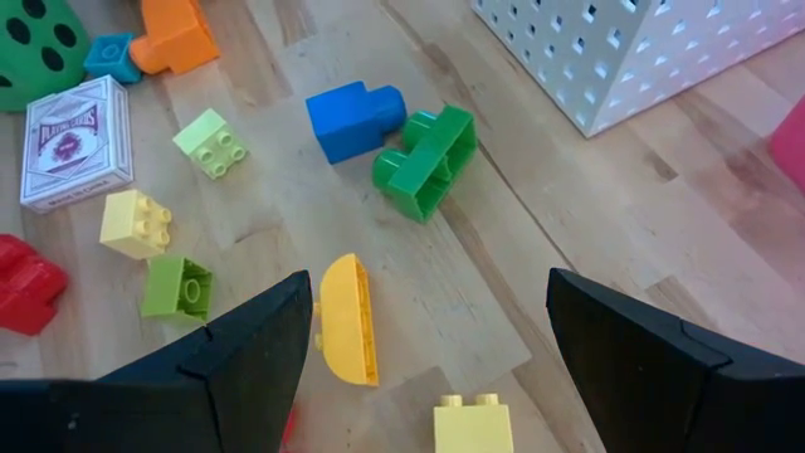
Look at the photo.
**Name the side of the card pack where the green brick at (428,161) isn't, left or right.**
Left

**From the camera's view, which side of the green brick at (428,161) should I push, right or left, to slide it away from the card pack?**
Left

